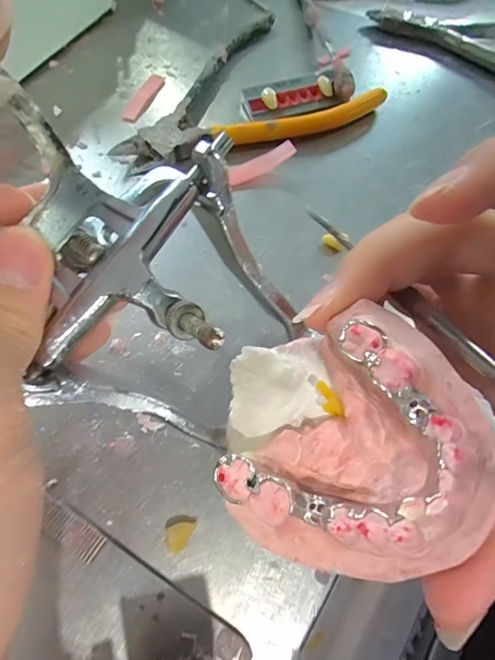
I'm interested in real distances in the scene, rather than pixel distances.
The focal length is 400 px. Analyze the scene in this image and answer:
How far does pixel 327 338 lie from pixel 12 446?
76mm

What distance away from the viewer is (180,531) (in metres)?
0.14

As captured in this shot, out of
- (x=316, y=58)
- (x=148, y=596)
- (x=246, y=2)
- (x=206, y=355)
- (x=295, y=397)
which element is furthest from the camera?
(x=246, y=2)

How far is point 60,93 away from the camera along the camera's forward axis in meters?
0.23

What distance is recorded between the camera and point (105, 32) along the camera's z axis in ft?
0.83

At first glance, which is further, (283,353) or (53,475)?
(53,475)

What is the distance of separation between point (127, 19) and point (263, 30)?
8.8 cm

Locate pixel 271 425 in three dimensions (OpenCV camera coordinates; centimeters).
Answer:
(0.7, 2.7, 11.4)

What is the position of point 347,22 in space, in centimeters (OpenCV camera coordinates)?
(6.7, -20.7, 26.9)

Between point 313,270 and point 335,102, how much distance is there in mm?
111

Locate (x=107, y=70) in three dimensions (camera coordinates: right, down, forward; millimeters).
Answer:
(-83, -154, 238)

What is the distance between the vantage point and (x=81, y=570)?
0.13m

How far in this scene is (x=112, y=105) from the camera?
225 millimetres

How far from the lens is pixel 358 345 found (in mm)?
98

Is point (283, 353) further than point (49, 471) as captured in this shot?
No

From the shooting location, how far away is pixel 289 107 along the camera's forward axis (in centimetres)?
22.5

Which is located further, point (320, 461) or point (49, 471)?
point (49, 471)

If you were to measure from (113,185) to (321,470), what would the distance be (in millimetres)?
174

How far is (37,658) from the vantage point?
126 millimetres

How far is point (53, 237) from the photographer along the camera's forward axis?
11.3cm

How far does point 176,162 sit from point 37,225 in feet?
0.38

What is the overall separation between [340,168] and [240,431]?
0.16m

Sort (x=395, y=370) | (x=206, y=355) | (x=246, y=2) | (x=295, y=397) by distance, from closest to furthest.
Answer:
(x=395, y=370), (x=295, y=397), (x=206, y=355), (x=246, y=2)
